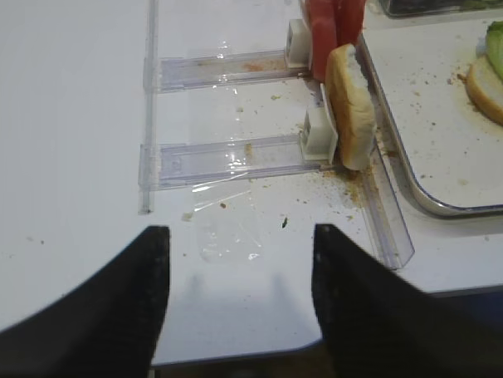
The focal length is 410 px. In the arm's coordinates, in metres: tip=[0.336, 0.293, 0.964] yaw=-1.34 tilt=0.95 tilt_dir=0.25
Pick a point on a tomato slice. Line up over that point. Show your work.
Tomato slice: pixel (319, 3)
Going straight down, the gripper lands at: (243, 344)
Offset right in the picture ~ 0.063 m
Offset up in the picture ~ 0.236 m
Picture right, in the arm's axes = (cos(yaw), sin(yaw)) = (cos(-1.34), sin(-1.34)) = (0.229, -0.973)
Picture up, in the arm's axes = (-sin(yaw), cos(yaw)) = (0.973, 0.229)
Move = offset right * picture right + offset up * picture up = 0.063 * (0.229, -0.973) + 0.236 * (0.973, 0.229) = (0.244, -0.007) m
Goal = tip + move = (0.336, 0.293) + (0.244, -0.007) = (0.580, 0.286) m
Distance to move = sqrt(0.244**2 + (-0.007)**2) = 0.244 m
Lined up before the move (within 0.02 m)? 0.244 >= 0.02, so no
